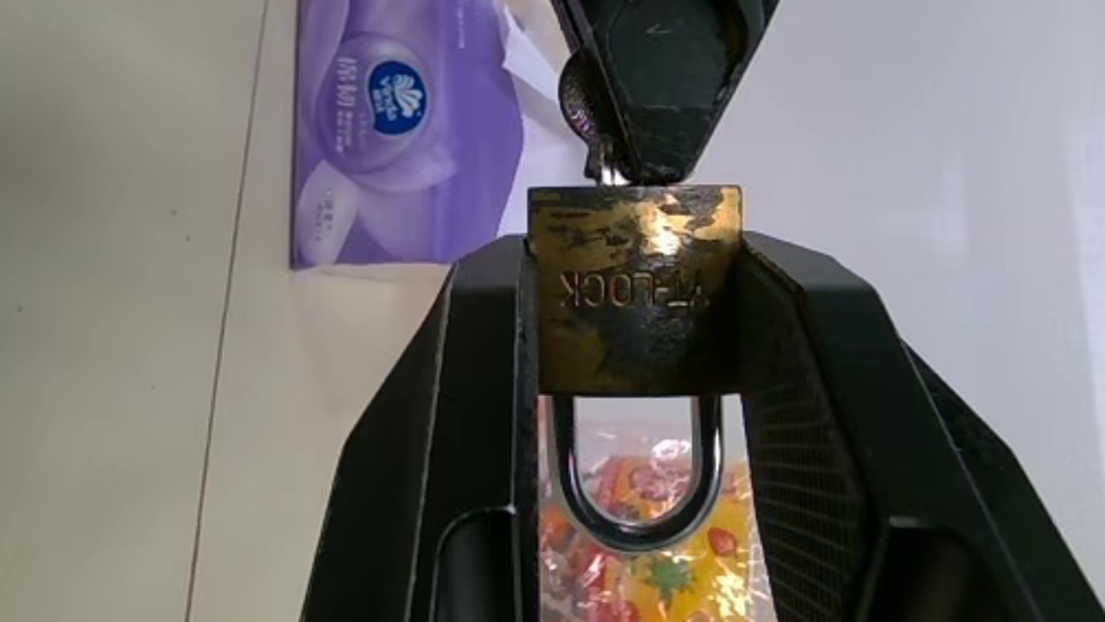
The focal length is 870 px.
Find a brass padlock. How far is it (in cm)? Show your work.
Position in the image: (633, 262)
Edge pixels: (635, 188), (639, 395)
Apparent size = √((639 - 635)² + (395 - 188)²) = 207 px
Physical size ≈ 2.3 cm
Distance = focal length × physical size / apparent size = 870 × 2.3 / 207 = 9.7 cm
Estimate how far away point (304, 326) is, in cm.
33.7
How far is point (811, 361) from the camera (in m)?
0.07
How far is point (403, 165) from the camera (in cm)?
32.0
